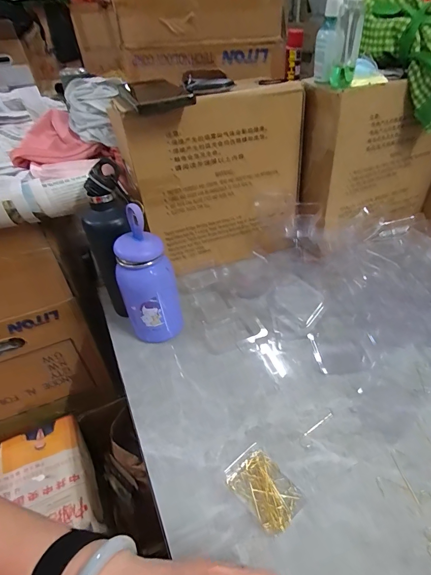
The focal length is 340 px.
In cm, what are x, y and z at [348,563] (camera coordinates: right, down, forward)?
(11.5, 23.9, 25.9)

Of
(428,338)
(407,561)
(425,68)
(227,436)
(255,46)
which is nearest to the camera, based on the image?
(407,561)

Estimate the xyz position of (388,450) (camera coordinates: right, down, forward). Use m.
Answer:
(0.189, 0.179, 0.337)

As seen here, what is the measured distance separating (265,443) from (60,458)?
49.3cm

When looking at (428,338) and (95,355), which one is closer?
(428,338)

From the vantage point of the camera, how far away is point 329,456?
34.2cm

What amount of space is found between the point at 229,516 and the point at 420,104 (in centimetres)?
63.8

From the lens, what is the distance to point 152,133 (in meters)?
0.511

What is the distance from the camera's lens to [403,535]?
273mm

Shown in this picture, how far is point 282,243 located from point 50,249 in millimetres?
415

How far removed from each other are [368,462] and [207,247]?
0.442 metres

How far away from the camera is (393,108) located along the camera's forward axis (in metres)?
0.545

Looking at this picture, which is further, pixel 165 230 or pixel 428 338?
pixel 165 230

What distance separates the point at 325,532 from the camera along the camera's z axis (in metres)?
0.280

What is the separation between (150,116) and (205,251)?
23.4 centimetres

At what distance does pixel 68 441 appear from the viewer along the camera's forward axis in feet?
2.265

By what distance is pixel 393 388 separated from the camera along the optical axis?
40.3 centimetres

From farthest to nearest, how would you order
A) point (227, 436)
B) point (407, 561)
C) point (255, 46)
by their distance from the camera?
point (255, 46) > point (227, 436) > point (407, 561)

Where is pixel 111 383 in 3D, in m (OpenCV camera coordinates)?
(-0.247, 0.235, 0.806)

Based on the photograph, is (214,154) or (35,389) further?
(35,389)

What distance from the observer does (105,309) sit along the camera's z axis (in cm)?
57.3

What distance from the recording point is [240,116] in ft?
1.754

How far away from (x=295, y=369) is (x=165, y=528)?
0.241 m
